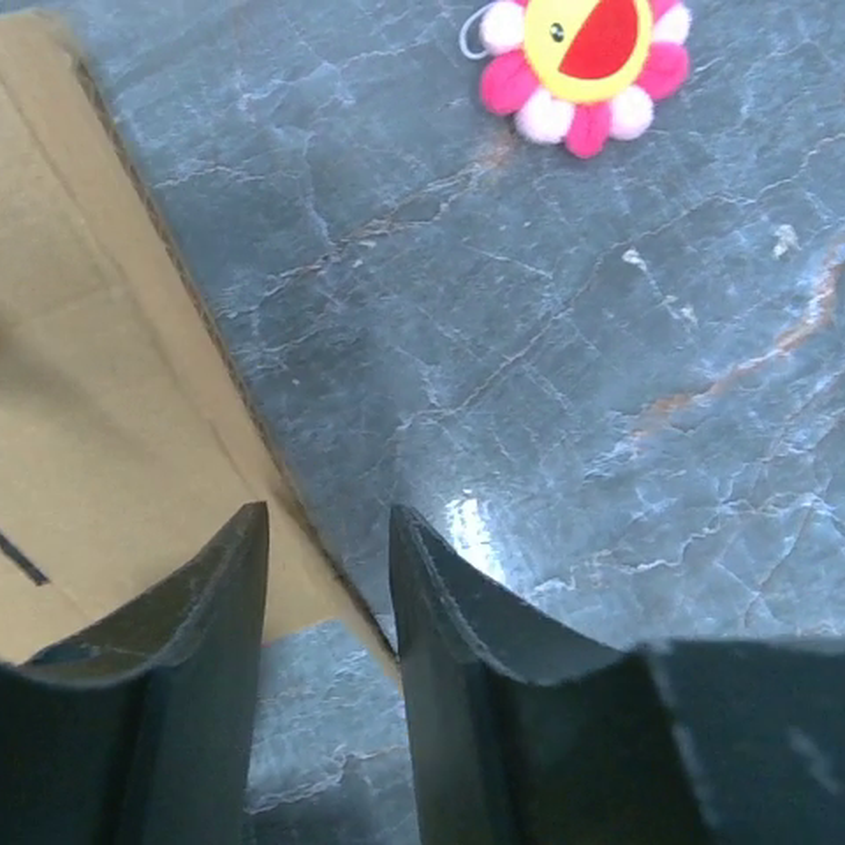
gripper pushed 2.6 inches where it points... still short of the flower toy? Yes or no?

Yes

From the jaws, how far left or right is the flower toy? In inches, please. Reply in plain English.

I need to move sideways to line up with the flower toy, and the move is 3.0 inches right.

